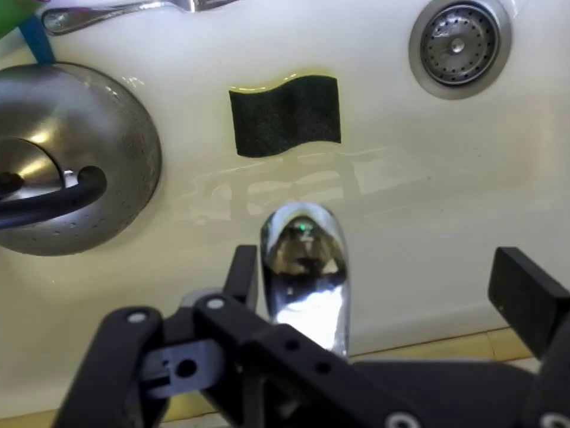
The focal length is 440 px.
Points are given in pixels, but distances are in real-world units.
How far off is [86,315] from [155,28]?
333mm

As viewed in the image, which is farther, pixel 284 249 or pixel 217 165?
pixel 217 165

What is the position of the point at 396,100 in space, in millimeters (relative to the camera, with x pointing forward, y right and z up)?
(484, 125, 126)

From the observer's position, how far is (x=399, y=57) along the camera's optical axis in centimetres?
46.8

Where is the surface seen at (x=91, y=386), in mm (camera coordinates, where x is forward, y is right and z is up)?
(85, -38, -34)

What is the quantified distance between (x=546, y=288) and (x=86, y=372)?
12.3 centimetres

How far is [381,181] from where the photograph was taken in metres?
0.51

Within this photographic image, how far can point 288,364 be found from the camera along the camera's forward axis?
8.5cm

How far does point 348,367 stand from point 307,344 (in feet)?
0.04

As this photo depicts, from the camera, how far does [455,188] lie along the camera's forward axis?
1.698 feet

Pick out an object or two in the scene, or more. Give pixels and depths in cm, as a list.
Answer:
- sink (443, 256): 47.8 cm

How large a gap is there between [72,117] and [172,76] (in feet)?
0.40

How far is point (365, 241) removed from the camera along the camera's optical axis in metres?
0.53

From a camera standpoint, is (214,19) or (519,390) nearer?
(519,390)

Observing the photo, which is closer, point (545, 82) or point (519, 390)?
point (519, 390)

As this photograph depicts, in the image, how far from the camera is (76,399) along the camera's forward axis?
8.3cm

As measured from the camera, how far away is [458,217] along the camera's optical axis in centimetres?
51.9

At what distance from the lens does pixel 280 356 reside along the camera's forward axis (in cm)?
8.7
